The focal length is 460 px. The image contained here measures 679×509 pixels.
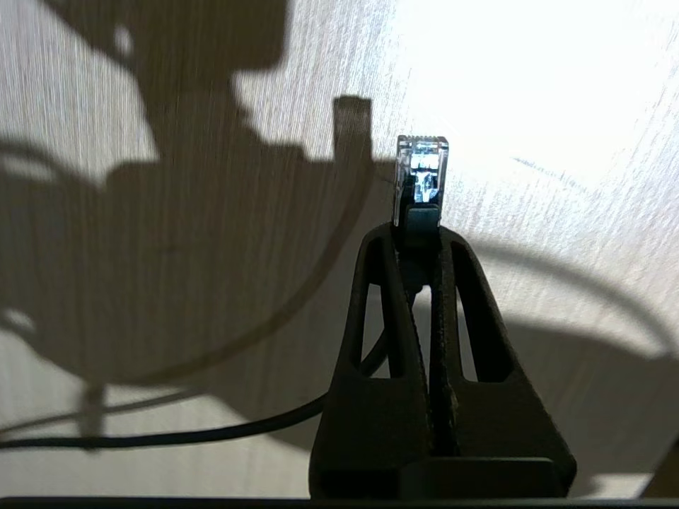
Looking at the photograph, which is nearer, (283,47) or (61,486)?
(283,47)

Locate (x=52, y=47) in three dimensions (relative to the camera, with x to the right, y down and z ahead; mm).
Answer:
(-95, -69, 160)

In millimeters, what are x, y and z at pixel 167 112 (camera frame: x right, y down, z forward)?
(-60, -50, 166)

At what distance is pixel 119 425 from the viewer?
22.6 centimetres

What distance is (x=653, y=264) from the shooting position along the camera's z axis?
16.7 centimetres

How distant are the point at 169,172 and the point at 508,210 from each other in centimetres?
12.5

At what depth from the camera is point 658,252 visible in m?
0.16

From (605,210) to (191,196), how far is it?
153 mm

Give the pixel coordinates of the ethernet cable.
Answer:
(422, 173)

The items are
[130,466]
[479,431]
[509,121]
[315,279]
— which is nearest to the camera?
[479,431]

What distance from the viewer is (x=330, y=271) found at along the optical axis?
0.612ft

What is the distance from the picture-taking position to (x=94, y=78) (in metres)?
0.16

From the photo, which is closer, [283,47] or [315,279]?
[283,47]

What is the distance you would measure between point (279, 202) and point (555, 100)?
0.10m

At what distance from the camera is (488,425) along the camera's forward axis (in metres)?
0.07

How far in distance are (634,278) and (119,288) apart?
0.673 ft

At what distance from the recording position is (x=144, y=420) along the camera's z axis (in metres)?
0.22

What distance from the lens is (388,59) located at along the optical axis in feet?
0.50
